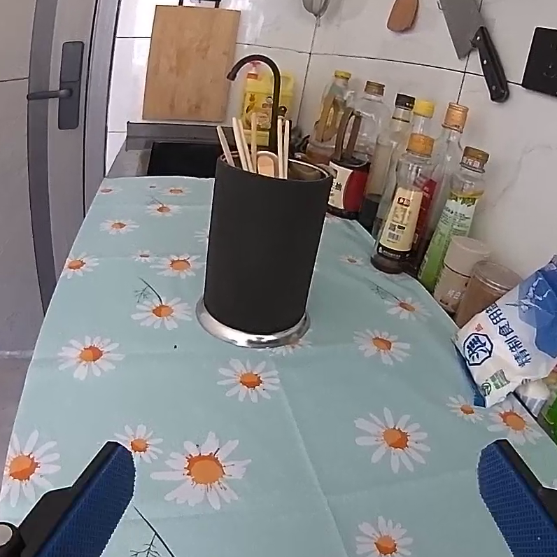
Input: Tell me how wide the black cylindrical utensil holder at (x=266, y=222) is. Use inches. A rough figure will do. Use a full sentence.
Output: Side to side, the width of the black cylindrical utensil holder at (x=266, y=222) is about 4 inches.
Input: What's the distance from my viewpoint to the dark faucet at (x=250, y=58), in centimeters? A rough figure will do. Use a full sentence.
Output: The distance from the camera to the dark faucet at (x=250, y=58) is 95 centimeters.
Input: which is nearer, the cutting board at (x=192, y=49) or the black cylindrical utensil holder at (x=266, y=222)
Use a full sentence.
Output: Between the cutting board at (x=192, y=49) and the black cylindrical utensil holder at (x=266, y=222), the one closer to the camera is the black cylindrical utensil holder.
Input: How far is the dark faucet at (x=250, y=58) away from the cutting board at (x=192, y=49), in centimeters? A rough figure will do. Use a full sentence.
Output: The straight-line distance between the dark faucet at (x=250, y=58) and the cutting board at (x=192, y=49) is 23 centimeters.
